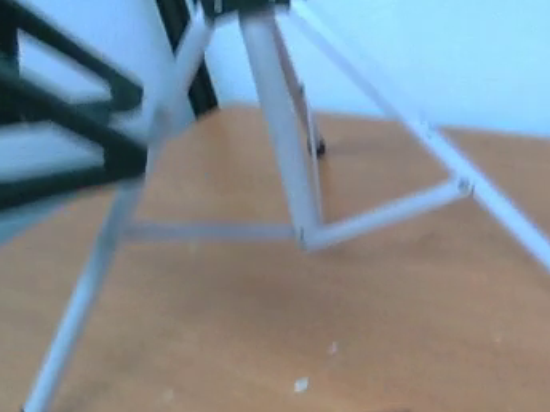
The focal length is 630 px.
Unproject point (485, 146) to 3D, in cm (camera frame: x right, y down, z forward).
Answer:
(21.6, -6.2, 63.0)

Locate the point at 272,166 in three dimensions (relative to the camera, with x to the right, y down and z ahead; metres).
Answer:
(-0.001, -0.042, 0.703)

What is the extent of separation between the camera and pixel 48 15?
789mm

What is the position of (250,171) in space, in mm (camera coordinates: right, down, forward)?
(-25, -37, 709)

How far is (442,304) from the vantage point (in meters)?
0.446

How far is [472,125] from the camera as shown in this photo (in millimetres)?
679

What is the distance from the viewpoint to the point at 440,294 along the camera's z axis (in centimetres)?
45.5

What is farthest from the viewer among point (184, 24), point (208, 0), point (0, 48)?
point (184, 24)

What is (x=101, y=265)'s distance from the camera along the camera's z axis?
40.1 cm

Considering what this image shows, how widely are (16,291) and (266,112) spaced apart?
0.330 meters

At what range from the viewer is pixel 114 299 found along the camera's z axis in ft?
1.822

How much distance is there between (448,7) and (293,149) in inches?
11.94

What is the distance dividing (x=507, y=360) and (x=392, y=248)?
15.9cm

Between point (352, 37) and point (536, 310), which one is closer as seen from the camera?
point (536, 310)

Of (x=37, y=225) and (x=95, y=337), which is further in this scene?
(x=37, y=225)

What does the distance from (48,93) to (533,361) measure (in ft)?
1.034

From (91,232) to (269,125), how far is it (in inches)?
12.55

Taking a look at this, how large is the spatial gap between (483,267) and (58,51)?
326 mm

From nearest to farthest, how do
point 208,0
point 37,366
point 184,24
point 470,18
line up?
point 208,0 → point 37,366 → point 470,18 → point 184,24

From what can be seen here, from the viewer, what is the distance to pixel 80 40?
2.698 feet

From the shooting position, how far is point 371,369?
409mm

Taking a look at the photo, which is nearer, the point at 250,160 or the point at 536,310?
the point at 536,310

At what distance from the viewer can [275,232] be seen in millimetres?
466
